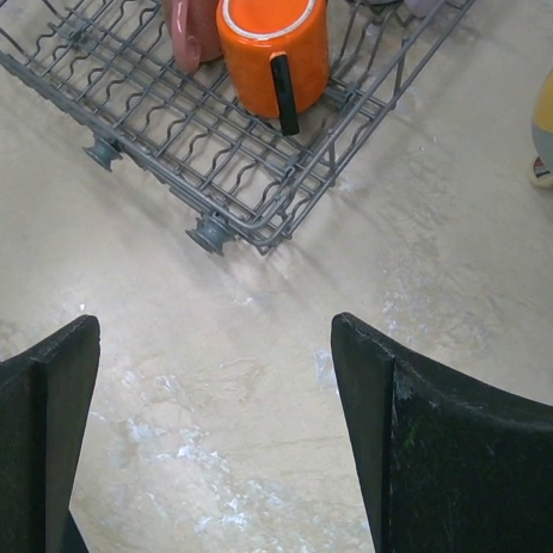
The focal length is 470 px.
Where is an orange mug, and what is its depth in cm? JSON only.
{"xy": [272, 20], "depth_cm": 34.3}
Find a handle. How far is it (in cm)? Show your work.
Pixel: (280, 66)
Edges: (278, 54), (292, 134)
Size in the image = √((292 − 278)² + (134 − 54)²) = 81 px
Actual size ≈ 6.2 cm
Depth = focal length × actual size ÷ size in the image = 470 × 6.2 ÷ 81 = 36.0 cm
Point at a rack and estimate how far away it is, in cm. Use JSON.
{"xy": [86, 42], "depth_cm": 50.8}
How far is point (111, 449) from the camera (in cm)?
39.7
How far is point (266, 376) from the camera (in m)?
0.378
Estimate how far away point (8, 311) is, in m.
0.457
